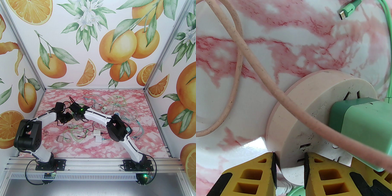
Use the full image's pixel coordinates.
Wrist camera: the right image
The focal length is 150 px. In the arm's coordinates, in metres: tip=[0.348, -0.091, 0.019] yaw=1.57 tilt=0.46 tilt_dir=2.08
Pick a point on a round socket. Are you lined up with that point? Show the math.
Round socket: pixel (327, 92)
Where the gripper would land: (281, 153)
Offset right in the picture ~ 0.024 m
Offset up in the picture ~ 0.045 m
Picture right, in the arm's axes = (cos(yaw), sin(yaw)) = (cos(1.57), sin(1.57)) = (0.001, 1.000)
Picture up, in the arm's axes = (-sin(yaw), cos(yaw)) = (-1.000, 0.001)
Move = offset right * picture right + offset up * picture up = 0.024 * (0.001, 1.000) + 0.045 * (-1.000, 0.001) = (-0.045, 0.024) m
Target = tip + move = (0.348, -0.091) + (-0.045, 0.024) = (0.303, -0.067) m
Length of the move = sqrt((-0.045)**2 + 0.024**2) = 0.051 m
Lined up (within 0.02 m)? 0.051 >= 0.02, so no
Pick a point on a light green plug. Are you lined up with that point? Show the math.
Light green plug: pixel (371, 126)
Where the gripper would land: (281, 153)
Offset right in the picture ~ 0.028 m
Offset up in the picture ~ 0.035 m
Picture right, in the arm's axes = (cos(yaw), sin(yaw)) = (cos(1.57), sin(1.57)) = (0.001, 1.000)
Picture up, in the arm's axes = (-sin(yaw), cos(yaw)) = (-1.000, 0.001)
Move = offset right * picture right + offset up * picture up = 0.028 * (0.001, 1.000) + 0.035 * (-1.000, 0.001) = (-0.035, 0.028) m
Target = tip + move = (0.348, -0.091) + (-0.035, 0.028) = (0.313, -0.063) m
Length of the move = sqrt((-0.035)**2 + 0.028**2) = 0.045 m
Lined up (within 0.02 m)? 0.045 >= 0.02, so no
